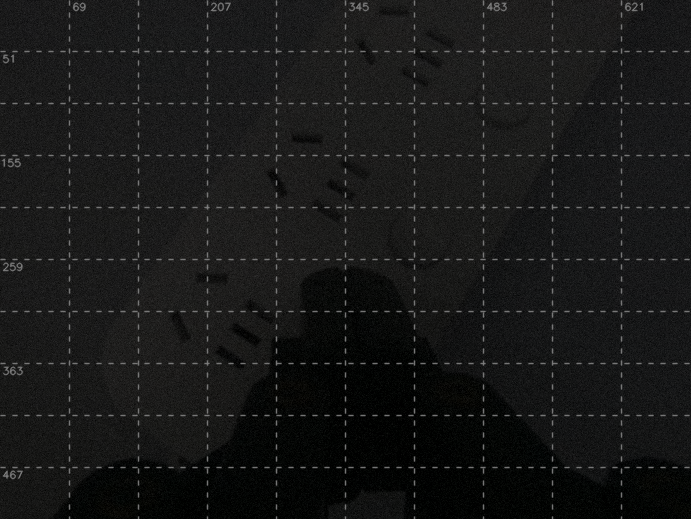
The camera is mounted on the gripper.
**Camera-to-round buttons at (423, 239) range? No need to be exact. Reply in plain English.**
The camera sees the round buttons at (423, 239) at a depth of 119mm.

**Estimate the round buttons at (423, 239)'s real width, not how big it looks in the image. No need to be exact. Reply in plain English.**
Measured across, the round buttons at (423, 239) comes to 14mm.

